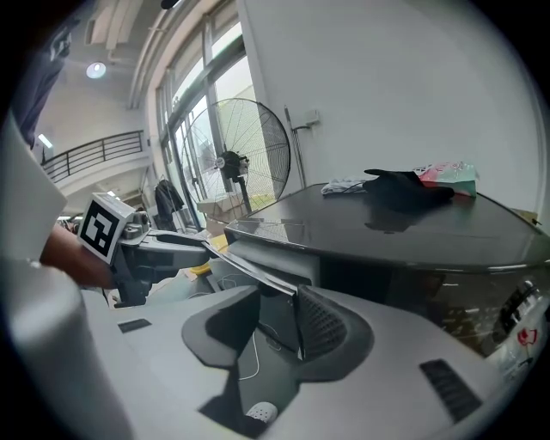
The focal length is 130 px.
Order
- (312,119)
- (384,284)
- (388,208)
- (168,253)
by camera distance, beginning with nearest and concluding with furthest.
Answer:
1. (384,284)
2. (168,253)
3. (388,208)
4. (312,119)

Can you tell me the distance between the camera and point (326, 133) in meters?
0.674

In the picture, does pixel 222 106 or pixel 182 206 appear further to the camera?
pixel 182 206

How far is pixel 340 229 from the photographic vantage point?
0.489 ft

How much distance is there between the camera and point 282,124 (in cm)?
76.7

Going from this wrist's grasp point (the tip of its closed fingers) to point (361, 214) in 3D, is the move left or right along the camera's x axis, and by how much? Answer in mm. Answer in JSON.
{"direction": "right", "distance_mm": 132}

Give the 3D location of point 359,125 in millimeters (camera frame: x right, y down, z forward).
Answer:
(468, -549, 564)

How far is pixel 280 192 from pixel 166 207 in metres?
3.053

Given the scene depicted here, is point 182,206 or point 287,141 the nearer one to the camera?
point 287,141

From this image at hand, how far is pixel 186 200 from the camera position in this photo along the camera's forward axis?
9.275ft

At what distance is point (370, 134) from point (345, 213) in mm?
735

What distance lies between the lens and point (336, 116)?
1.979 feet

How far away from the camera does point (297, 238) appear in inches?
6.02

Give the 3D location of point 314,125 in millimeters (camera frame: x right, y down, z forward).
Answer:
(229, -602, 685)

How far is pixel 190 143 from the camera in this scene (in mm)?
1978

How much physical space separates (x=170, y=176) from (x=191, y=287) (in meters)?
3.290

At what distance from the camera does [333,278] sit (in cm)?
12.1

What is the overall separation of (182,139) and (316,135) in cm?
283.4

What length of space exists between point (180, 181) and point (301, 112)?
10.711 ft

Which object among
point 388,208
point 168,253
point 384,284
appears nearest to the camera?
point 384,284

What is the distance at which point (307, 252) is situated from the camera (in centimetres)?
13.2

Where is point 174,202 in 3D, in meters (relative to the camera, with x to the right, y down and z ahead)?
(-2.491, -0.455, 2.623)

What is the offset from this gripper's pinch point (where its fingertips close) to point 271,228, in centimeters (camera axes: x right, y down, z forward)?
(-0.3, -4.2, 9.2)

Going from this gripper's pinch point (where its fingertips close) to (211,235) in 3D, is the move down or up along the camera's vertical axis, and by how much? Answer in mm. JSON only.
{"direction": "down", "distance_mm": 117}

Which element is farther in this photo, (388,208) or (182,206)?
(182,206)

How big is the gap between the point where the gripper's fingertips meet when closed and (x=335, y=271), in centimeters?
6.4

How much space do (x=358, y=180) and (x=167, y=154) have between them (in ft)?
14.412
